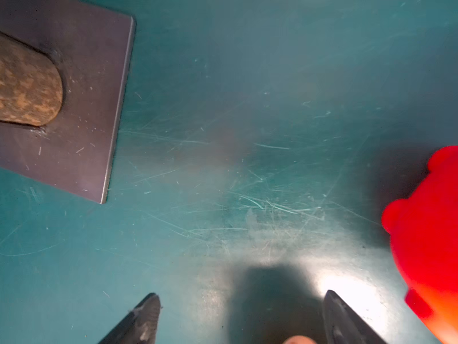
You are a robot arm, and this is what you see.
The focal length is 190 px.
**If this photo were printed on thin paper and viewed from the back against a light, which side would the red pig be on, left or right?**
Left.

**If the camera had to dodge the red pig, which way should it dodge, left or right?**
Left.

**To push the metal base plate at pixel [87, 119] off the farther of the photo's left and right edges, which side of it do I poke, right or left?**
Left.

